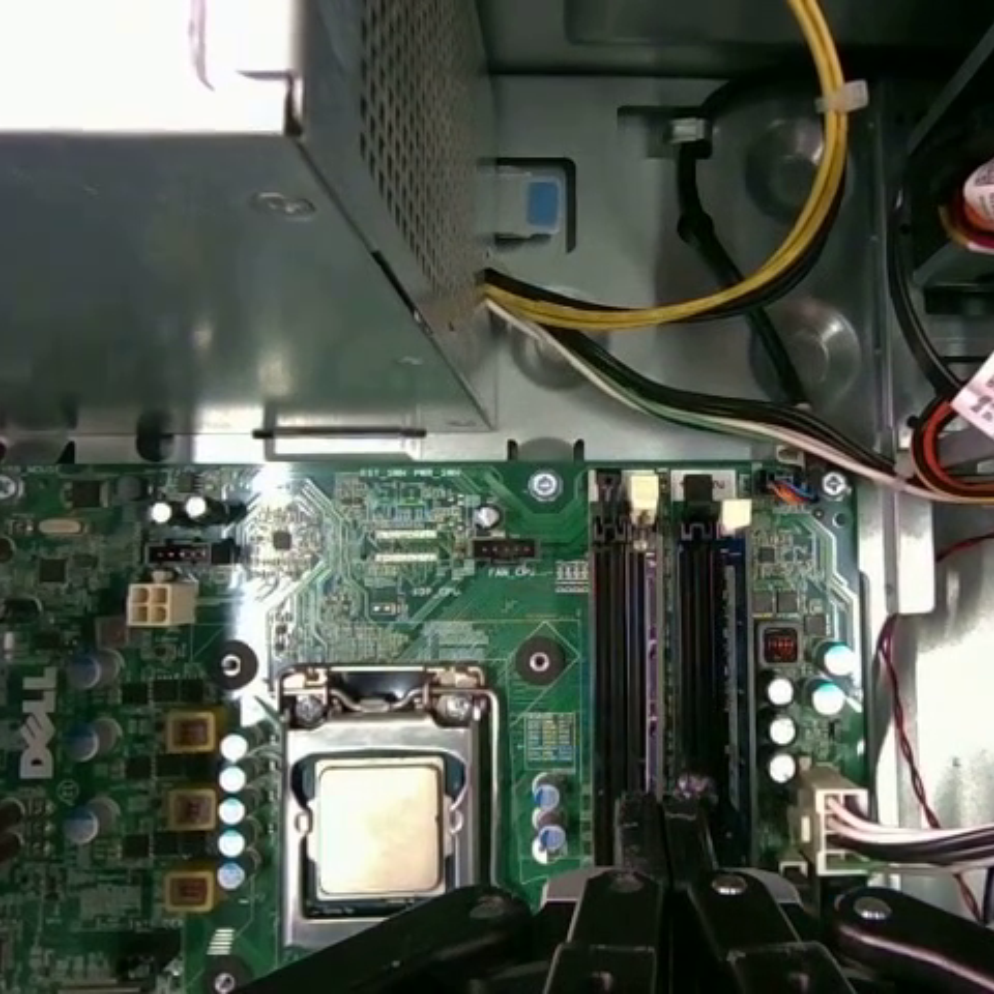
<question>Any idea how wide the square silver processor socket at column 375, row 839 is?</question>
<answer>I'd say 0.031 m.</answer>
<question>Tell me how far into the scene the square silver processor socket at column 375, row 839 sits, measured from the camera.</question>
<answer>Roughly 0.193 m.</answer>
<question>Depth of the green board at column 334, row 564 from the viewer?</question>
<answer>It's roughly 0.203 m from the lens.</answer>
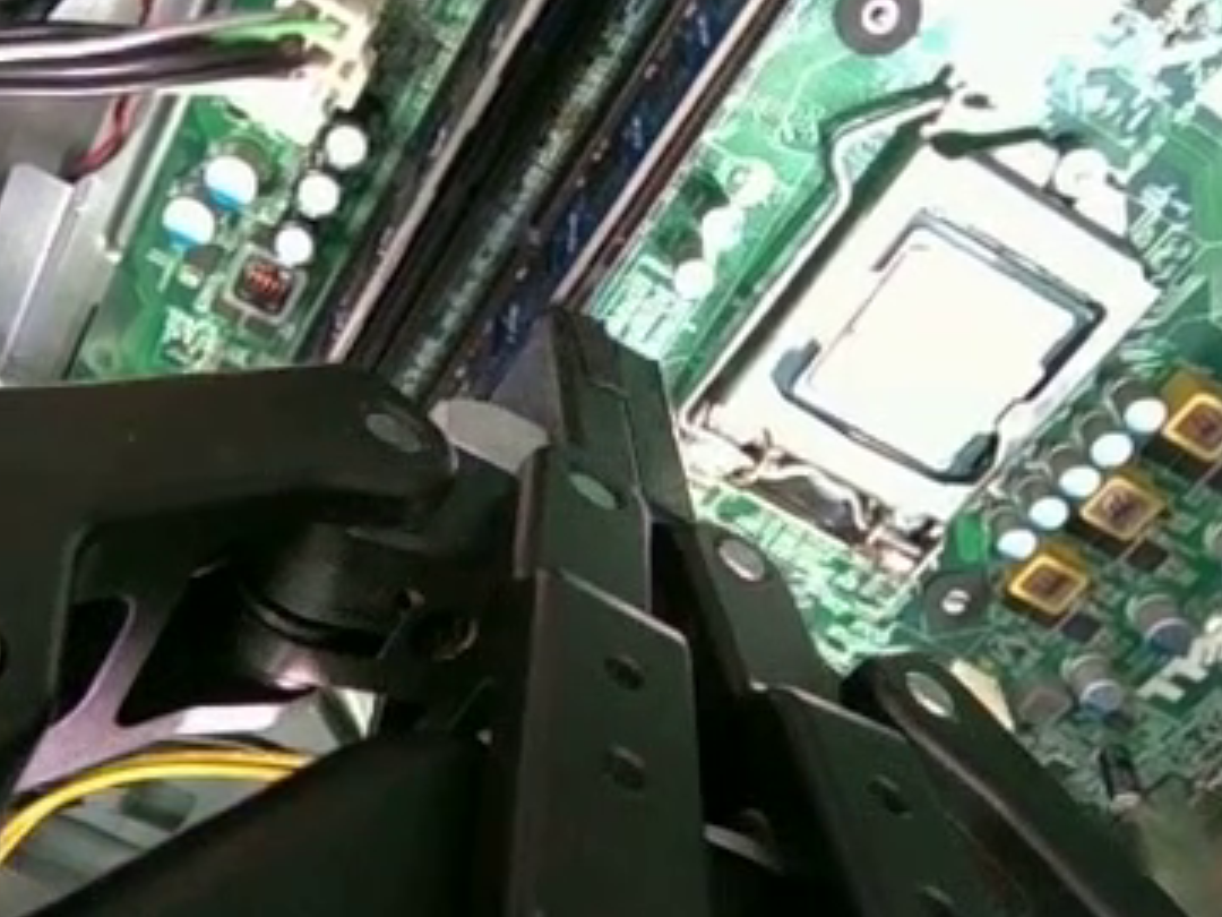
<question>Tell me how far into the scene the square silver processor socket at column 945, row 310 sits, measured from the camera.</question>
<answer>Roughly 0.206 m.</answer>
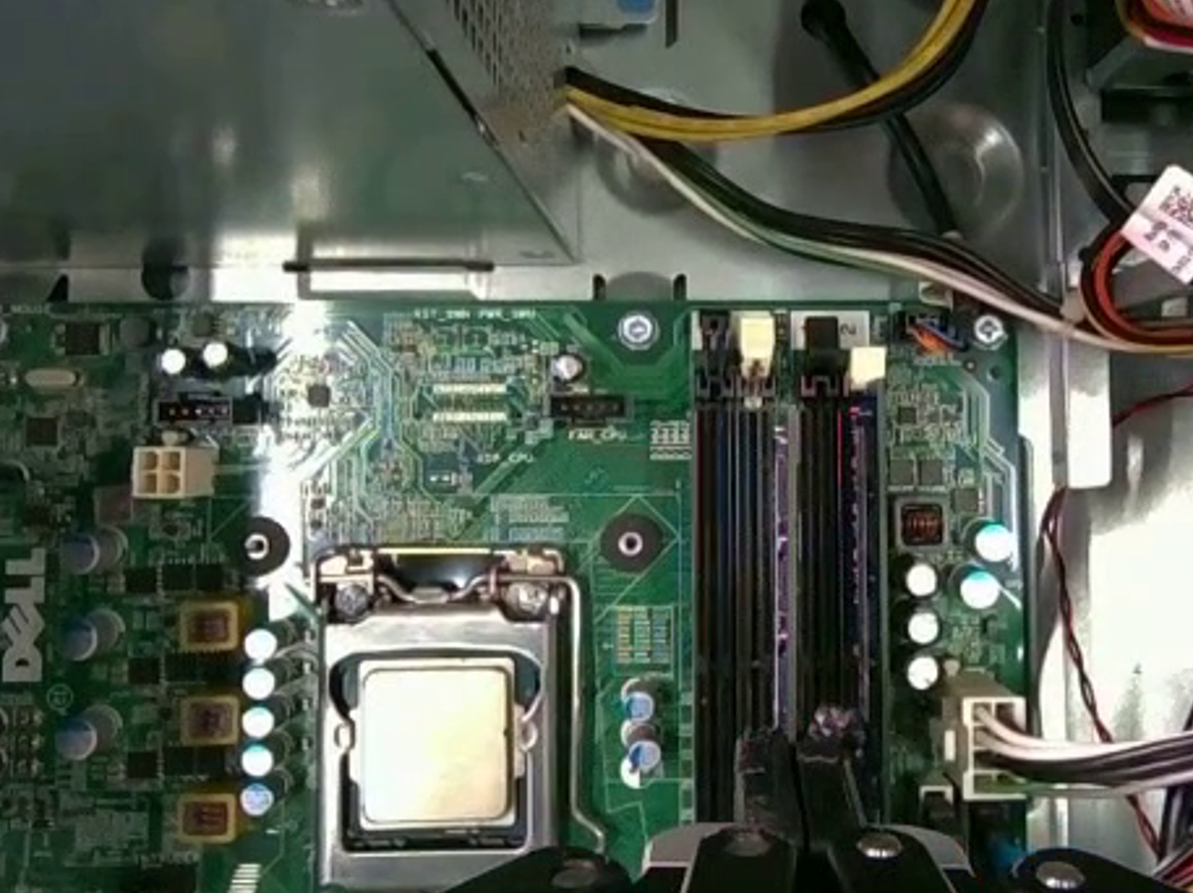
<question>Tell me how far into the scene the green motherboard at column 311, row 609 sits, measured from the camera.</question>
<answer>Roughly 0.206 m.</answer>
